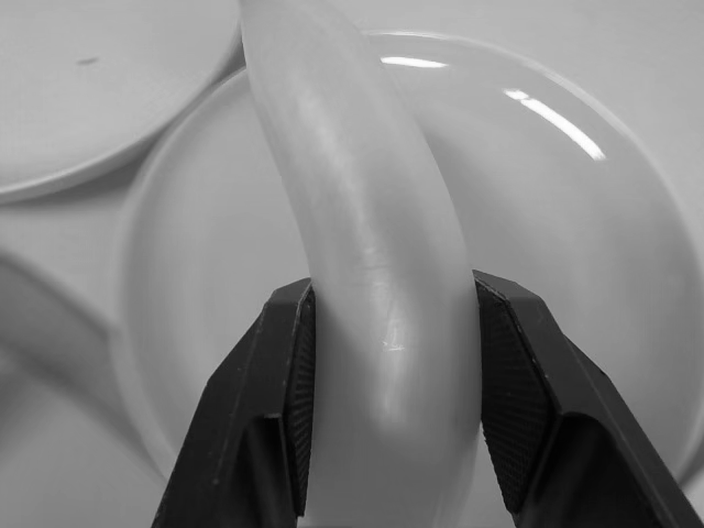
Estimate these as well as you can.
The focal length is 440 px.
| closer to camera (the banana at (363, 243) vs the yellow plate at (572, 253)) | The banana |
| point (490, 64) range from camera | 192 millimetres |
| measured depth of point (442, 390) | 76 millimetres |
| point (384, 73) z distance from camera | 96 millimetres |
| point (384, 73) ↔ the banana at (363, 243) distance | 41 millimetres |
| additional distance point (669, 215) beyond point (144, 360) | 24 millimetres |
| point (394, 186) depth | 83 millimetres |
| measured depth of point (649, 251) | 164 millimetres |
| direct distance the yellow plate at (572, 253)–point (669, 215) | 38 millimetres |
